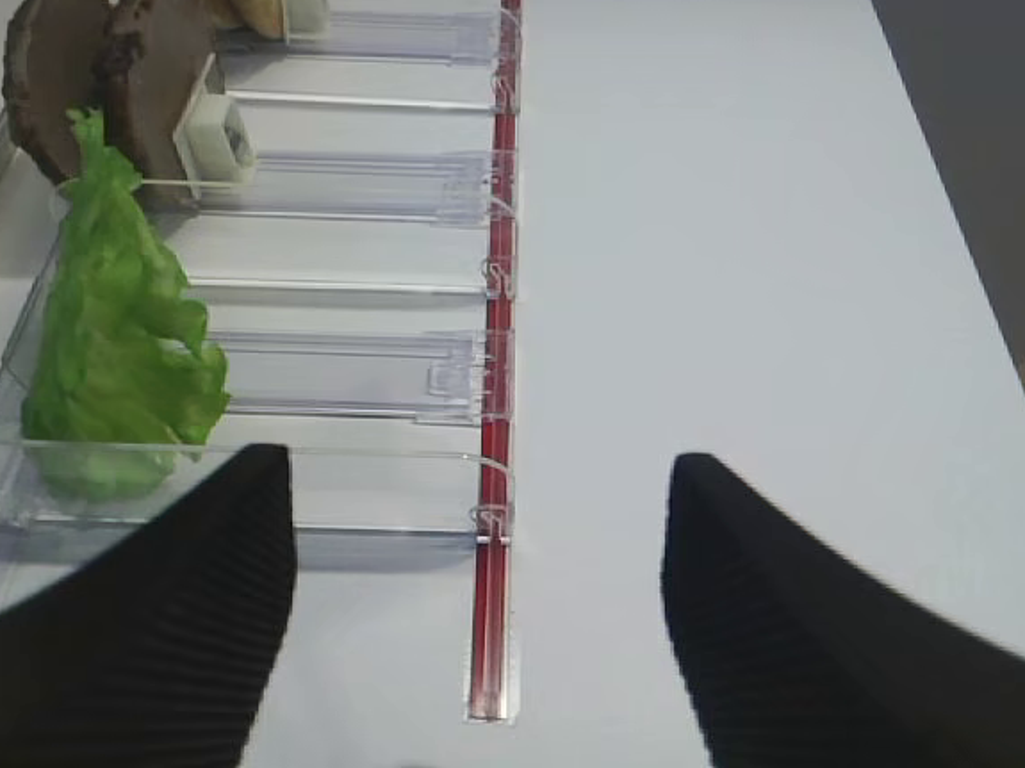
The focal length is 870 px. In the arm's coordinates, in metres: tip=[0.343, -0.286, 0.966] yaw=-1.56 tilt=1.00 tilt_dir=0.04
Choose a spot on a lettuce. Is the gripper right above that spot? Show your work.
Lettuce: pixel (116, 341)
Spot straight below the gripper: (509, 731)
Error right in the image ≈ -0.120 m
Error up in the image ≈ 0.100 m
Image right, in the arm's axes = (cos(yaw), sin(yaw)) = (cos(-1.56), sin(-1.56)) = (0.011, -1.000)
Image up, in the arm's axes = (-sin(yaw), cos(yaw)) = (1.000, 0.011)
Move = error right × image right + error up × image up = -0.120 × (0.011, -1.000) + 0.100 × (1.000, 0.011) = (0.099, 0.121) m
Target = tip + move = (0.343, -0.286) + (0.099, 0.121) = (0.442, -0.165) m
Distance to move = √(0.099² + 0.121²) = 0.156 m
Lined up (within 0.02 m)? 0.156 ≥ 0.02, so no
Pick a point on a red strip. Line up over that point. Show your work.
Red strip: pixel (500, 323)
Spot straight below the gripper: (509, 731)
Error right in the image ≈ -0.001 m
Error up in the image ≈ 0.149 m
Image right, in the arm's axes = (cos(yaw), sin(yaw)) = (cos(-1.56), sin(-1.56)) = (0.011, -1.000)
Image up, in the arm's axes = (-sin(yaw), cos(yaw)) = (1.000, 0.011)
Move = error right × image right + error up × image up = -0.001 × (0.011, -1.000) + 0.149 × (1.000, 0.011) = (0.149, 0.003) m
Target = tip + move = (0.343, -0.286) + (0.149, 0.003) = (0.492, -0.283) m
Distance to move = √(0.149² + 0.003²) = 0.149 m
Already lined up (within 0.02 m)? 0.149 ≥ 0.02, so no
